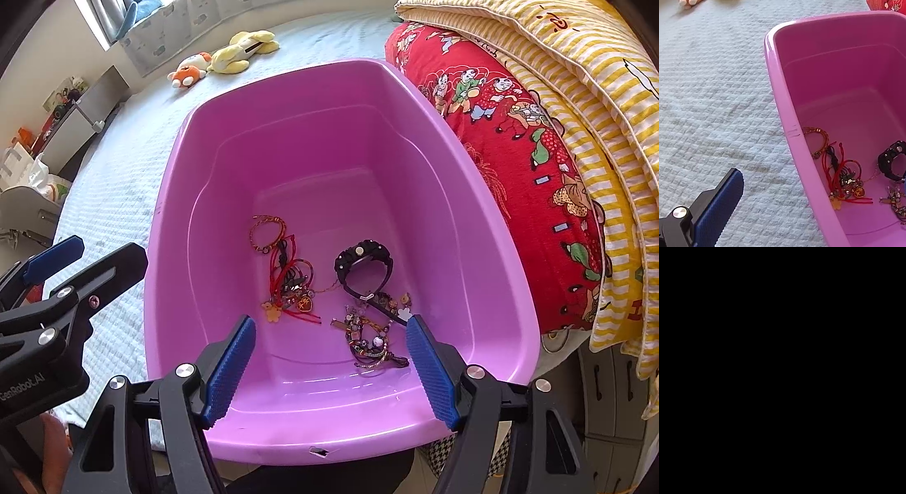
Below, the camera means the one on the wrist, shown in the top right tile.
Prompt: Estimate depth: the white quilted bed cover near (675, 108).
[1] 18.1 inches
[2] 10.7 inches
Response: 1

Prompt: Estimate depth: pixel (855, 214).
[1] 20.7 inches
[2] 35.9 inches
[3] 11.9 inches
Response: 3

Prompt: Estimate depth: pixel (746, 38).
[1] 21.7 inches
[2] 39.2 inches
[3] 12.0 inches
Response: 1

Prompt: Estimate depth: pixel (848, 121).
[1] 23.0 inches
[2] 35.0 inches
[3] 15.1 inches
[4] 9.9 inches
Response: 3

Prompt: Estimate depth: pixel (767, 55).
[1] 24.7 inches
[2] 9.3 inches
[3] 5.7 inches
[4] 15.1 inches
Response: 2

